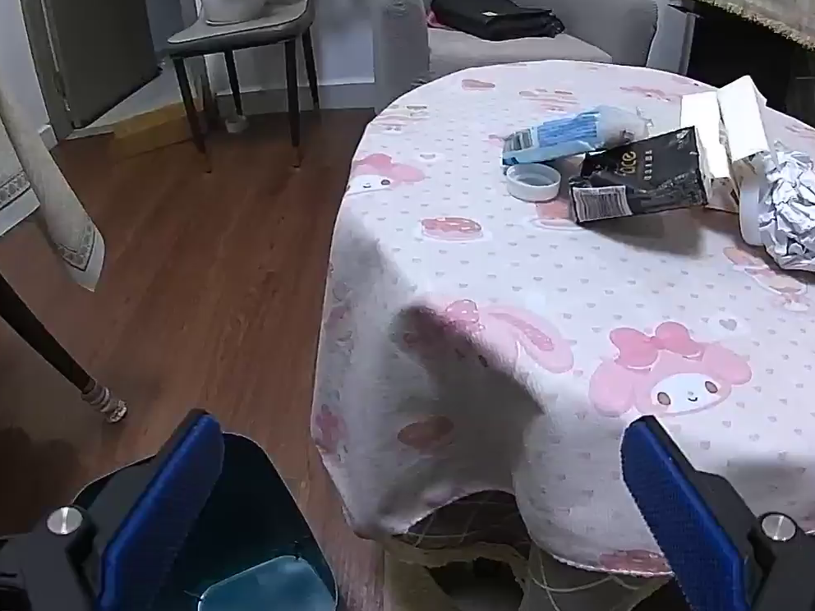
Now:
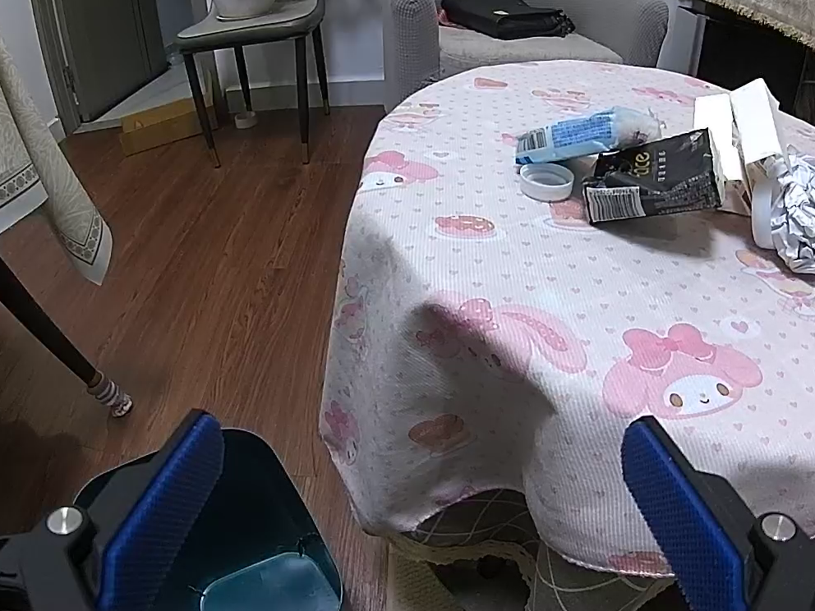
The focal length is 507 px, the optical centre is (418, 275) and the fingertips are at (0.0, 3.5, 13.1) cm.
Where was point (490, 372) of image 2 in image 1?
[477, 373]
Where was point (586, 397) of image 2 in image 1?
[573, 397]
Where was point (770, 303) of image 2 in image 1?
[758, 300]
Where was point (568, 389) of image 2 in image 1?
[555, 389]
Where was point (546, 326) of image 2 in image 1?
[533, 326]
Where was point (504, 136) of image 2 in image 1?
[491, 137]
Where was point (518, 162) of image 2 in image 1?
[504, 162]
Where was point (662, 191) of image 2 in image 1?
[648, 190]
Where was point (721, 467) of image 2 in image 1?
[713, 465]
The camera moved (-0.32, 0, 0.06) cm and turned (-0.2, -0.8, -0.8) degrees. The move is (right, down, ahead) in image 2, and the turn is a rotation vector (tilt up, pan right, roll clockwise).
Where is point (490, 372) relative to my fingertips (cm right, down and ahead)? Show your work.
Same point in image 1: (477, 373)
Lens distortion: small
With the camera's turn undone = (477, 373) rotated by (0.2, 0.8, 0.8) degrees = (483, 372)
Disparity in x = 483 − 490 = -7 px, too small to triangulate
Estimated depth ≈ 20.7 cm
Right of the camera = (x − centre x) × depth ÷ focal length = (490 − 418) × 20.7 ÷ 507 = 2.9 cm
Down from the camera = (y − centre y) × depth ÷ focal length = (372 − 275) × 20.7 ÷ 507 = 4.0 cm
Offset = (right, down, depth) − fingertips = (2.9, 4.0, 20.7) − (0.0, 3.5, 13.1) = (2.9, 0.5, 7.6) cm
If I closed now, would that point be between the fingertips? no
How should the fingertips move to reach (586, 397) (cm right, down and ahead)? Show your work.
Same point in image 1: (573, 397)
Lens distortion: small
With the camera's turn undone = (573, 397) rotated by (0.2, 0.8, 0.8) degrees = (579, 398)
Disparity in x = 579 − 586 = -7 px, too small to triangulate
Estimated depth ≈ 17.1 cm
Right of the camera ≈ 6.0 cm
Down from the camera ≈ 4.4 cm
Offset = (right, down, depth) − fingertips = (6.0, 4.4, 17.1) − (0.0, 3.5, 13.1) = (6.0, 0.9, 4.0) cm
If I closed now, would that point be between the fingertips? no
